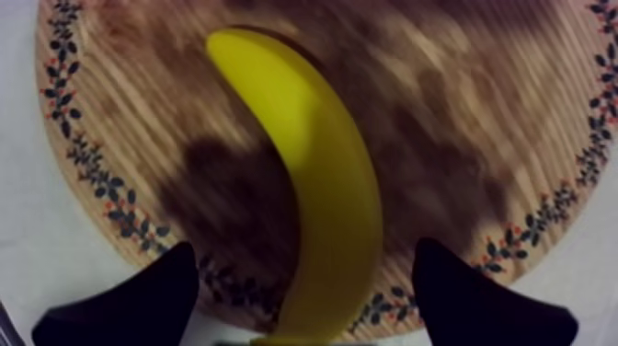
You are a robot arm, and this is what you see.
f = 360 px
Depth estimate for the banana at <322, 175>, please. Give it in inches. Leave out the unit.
4.7
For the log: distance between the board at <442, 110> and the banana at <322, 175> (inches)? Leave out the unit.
2.5
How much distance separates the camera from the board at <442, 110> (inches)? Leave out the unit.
5.7
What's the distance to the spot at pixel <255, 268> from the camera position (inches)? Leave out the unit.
6.4
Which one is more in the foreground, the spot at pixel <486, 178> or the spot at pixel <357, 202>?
spot at pixel <357, 202>
